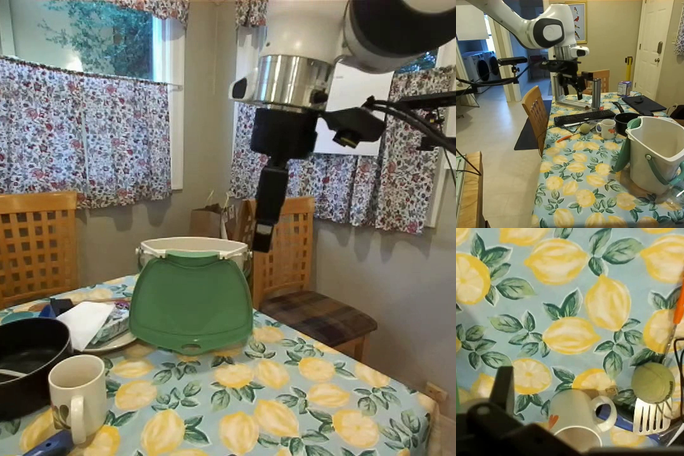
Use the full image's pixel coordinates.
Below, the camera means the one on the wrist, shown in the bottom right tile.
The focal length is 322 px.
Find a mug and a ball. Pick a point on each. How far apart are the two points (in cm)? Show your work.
Mug: at (573, 412), depth ≈ 50.5 cm
Ball: at (653, 382), depth ≈ 48.6 cm
Gap across the image ≈ 12.9 cm
Depth gap = 50.5 - 48.6 = 1.9 cm
Distance = sqrt(gap across the image^2 + depth gap^2) = sqrt(12.9^2 + 1.9^2) = 13.0 cm
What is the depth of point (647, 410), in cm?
55.6
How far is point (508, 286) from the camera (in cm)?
48.2
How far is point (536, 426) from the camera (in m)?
0.098
